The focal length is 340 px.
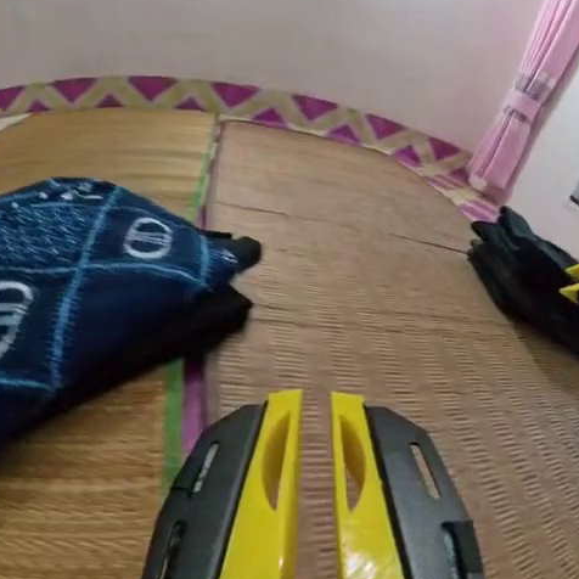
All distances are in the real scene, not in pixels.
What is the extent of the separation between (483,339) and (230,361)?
42.9 centimetres

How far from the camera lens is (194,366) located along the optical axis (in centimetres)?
35.1

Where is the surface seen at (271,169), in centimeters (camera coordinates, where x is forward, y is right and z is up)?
(106.2, -5.8, 37.2)

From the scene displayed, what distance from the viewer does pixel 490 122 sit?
77.12 inches

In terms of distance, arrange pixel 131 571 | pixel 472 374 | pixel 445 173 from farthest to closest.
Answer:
pixel 445 173
pixel 472 374
pixel 131 571

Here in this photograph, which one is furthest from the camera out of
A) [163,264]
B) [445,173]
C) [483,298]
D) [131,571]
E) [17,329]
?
[445,173]

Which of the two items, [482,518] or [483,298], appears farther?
[483,298]

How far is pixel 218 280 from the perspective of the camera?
0.375 m

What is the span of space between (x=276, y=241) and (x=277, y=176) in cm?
44.3

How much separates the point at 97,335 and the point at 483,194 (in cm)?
235.7

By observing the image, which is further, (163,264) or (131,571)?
(163,264)

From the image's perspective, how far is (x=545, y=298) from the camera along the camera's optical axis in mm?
602

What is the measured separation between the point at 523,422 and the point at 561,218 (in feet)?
5.643

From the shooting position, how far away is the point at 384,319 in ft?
1.650

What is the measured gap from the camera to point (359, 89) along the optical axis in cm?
187.4

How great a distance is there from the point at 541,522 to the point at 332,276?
46.7cm

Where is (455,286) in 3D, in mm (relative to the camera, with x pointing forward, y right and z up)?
(675, 343, 20)

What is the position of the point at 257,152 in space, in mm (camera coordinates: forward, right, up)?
(1227, -120, 496)

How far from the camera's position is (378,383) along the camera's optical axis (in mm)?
388

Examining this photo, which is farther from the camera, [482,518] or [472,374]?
[472,374]

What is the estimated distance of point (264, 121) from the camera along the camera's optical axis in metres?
1.922

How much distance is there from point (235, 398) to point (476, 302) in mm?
543

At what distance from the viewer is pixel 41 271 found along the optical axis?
280 millimetres
